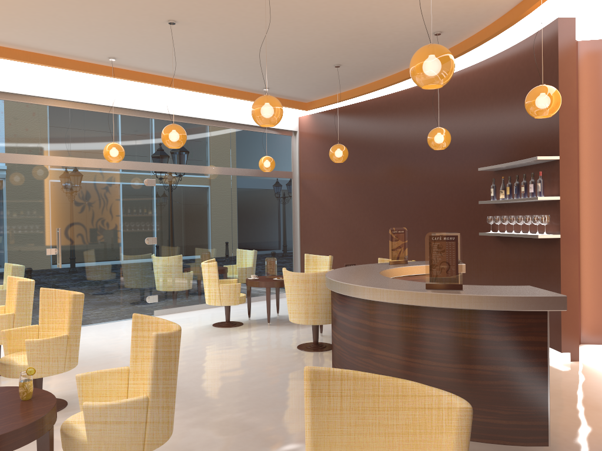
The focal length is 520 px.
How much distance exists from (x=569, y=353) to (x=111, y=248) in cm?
671

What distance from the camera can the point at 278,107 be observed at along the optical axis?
4753mm

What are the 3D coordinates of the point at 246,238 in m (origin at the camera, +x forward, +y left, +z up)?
(10.24, 1.08, -0.26)

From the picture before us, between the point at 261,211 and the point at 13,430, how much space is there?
8232 millimetres

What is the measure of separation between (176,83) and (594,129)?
623 centimetres

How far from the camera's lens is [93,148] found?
828 cm

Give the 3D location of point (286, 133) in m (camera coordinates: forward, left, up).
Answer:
(10.91, 0.31, 1.93)

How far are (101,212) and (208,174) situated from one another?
6.95 feet

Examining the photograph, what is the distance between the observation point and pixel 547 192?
601cm

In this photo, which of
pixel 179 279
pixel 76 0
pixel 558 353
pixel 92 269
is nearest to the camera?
pixel 76 0

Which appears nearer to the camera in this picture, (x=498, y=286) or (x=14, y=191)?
(x=498, y=286)

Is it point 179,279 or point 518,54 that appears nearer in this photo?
point 518,54

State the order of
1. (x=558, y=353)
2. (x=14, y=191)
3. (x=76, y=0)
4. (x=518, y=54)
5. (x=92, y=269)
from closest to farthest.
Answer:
1. (x=76, y=0)
2. (x=558, y=353)
3. (x=518, y=54)
4. (x=14, y=191)
5. (x=92, y=269)

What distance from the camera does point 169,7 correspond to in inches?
227

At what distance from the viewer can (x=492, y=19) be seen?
20.6 ft

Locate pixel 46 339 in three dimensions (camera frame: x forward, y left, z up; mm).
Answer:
(4302, 2098, -944)

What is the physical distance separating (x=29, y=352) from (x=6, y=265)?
3818 millimetres

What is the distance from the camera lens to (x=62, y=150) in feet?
26.1

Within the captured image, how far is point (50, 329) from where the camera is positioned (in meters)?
4.89

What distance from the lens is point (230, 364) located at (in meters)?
5.88

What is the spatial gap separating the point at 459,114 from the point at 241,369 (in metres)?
4.87

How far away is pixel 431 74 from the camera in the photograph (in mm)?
3392

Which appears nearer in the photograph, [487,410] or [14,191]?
[487,410]
